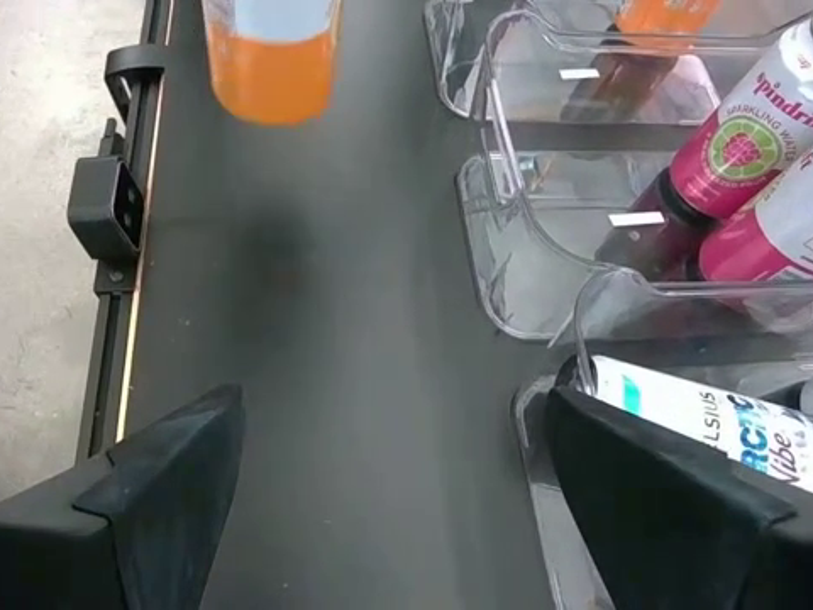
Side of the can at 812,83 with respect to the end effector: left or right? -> Right.
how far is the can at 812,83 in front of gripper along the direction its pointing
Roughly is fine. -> Around 21 centimeters.
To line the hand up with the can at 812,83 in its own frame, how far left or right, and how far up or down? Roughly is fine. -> Right: 23 centimeters, then up: 7 centimeters.
